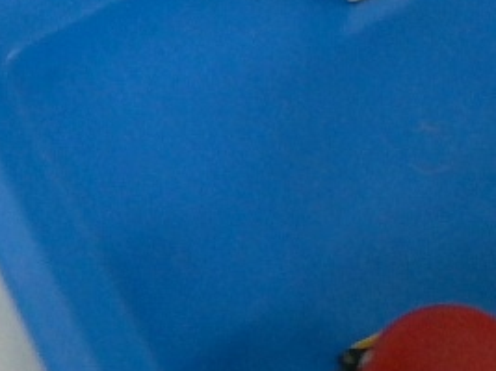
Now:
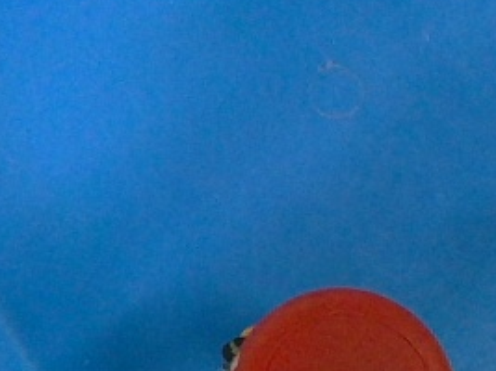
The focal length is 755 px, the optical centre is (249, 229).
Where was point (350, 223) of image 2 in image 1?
[438, 264]
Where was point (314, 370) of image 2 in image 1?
[432, 365]
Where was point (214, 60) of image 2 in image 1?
[324, 116]
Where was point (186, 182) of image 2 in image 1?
[296, 219]
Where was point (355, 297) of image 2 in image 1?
[467, 310]
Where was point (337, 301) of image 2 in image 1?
[451, 312]
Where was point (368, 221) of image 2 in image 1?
[454, 263]
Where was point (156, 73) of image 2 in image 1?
[274, 124]
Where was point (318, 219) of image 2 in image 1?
[410, 258]
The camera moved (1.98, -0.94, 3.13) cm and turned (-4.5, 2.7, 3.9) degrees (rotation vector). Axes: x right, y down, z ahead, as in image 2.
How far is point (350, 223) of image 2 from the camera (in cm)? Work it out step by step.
Same point in image 1: (438, 264)
Lens distortion: small
With the camera's turn undone = (438, 264) rotated by (4.5, -2.7, -3.9) degrees = (401, 193)
Disparity in x = 401 - 350 = 51 px
Pixels from centre = 401 - 249 = 152 px
Depth = (focal length * move right - pixels from centre * move ahead) / disparity = (755 * 1.98 - 152 * 3.13) / 51 = (1494.9 - 475.76) / 51 = 1019.14 / 51 = 20.0 cm
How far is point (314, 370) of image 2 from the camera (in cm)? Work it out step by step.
Same point in image 1: (432, 365)
Lens distortion: small
With the camera's turn undone = (432, 365) rotated by (4.5, -2.7, -3.9) degrees = (400, 292)
Disparity in x = 400 - 314 = 86 px
Pixels from centre = 400 - 249 = 151 px
Depth = (focal length * move right - pixels from centre * move ahead) / disparity = (755 * 1.98 - 151 * 3.13) / 86 = (1494.9 - 472.63) / 86 = 1022.27 / 86 = 11.9 cm
